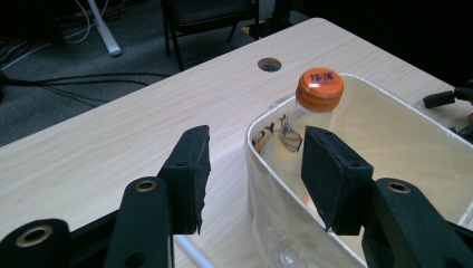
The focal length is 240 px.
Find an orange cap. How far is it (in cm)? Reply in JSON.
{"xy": [319, 91], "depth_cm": 15.6}
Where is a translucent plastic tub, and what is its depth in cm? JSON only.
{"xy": [416, 153], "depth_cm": 24.6}
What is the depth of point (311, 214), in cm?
16.9
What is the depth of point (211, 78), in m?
0.477
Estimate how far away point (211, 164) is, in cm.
35.9
